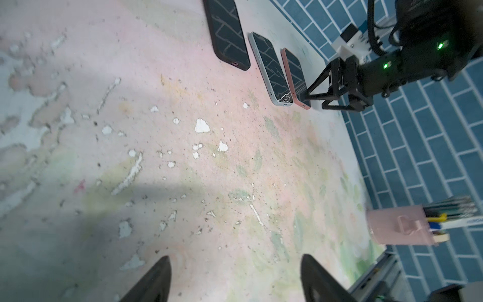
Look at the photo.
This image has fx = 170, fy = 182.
Horizontally, the phone seen at x=295, y=79 is offset from the gripper to the right.
Looking down the gripper's axis, the fingertips are behind the phone seen at x=295, y=79 by 15.1 inches.
For the arm to point straight at the phone seen at x=295, y=79, its up/down shift in the gripper's own frame is 3.1 inches up.
